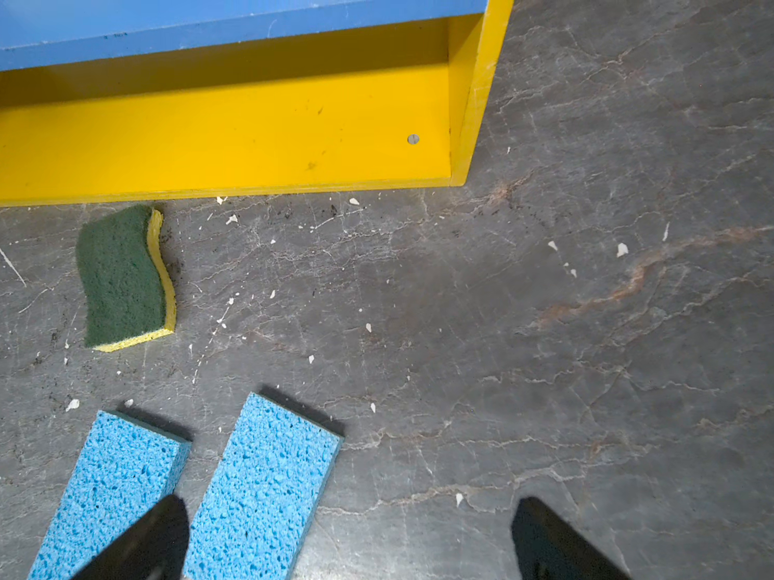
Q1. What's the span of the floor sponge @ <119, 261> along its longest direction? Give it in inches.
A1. 4.5 inches

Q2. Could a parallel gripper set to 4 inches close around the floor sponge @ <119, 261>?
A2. yes

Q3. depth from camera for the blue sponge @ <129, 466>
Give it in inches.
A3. 10.1 inches

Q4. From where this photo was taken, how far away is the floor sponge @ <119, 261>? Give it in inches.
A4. 11.6 inches

